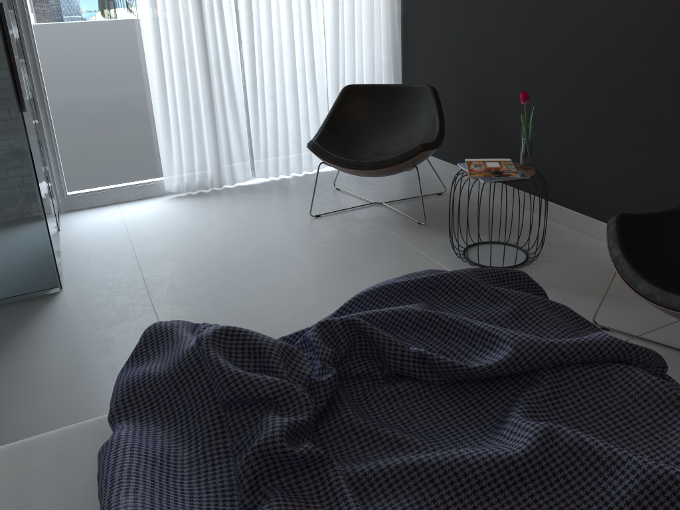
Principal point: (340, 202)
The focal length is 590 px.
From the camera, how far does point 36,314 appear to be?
2.53m

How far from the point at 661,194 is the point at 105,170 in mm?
3233

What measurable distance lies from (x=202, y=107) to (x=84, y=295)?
1656 millimetres

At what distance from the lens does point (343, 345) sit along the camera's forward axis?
3.61ft

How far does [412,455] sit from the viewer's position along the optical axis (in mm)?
946

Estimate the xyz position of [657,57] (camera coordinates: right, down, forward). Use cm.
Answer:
(137, -62, 252)

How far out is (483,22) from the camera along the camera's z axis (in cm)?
350

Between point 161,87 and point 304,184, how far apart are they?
3.74 ft

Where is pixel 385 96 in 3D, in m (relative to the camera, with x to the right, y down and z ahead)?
(0.29, -0.68, 3.78)

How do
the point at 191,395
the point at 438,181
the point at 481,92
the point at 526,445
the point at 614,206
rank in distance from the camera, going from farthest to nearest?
1. the point at 438,181
2. the point at 481,92
3. the point at 614,206
4. the point at 191,395
5. the point at 526,445

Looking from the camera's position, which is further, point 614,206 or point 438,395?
point 614,206

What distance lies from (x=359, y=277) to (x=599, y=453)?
1872mm

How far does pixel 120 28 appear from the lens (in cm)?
366

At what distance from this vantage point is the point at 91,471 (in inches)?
42.1

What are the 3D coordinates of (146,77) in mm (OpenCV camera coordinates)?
(-1256, -813, 3806)

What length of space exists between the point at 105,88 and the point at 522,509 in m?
3.56

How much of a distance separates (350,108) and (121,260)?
168 cm

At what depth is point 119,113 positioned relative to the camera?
3.80m

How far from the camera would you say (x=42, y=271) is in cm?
267

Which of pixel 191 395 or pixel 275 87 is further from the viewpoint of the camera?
pixel 275 87

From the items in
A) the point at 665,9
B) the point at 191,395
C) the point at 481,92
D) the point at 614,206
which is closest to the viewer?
the point at 191,395

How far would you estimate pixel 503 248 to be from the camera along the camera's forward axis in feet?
9.69

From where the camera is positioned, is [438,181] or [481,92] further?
[438,181]
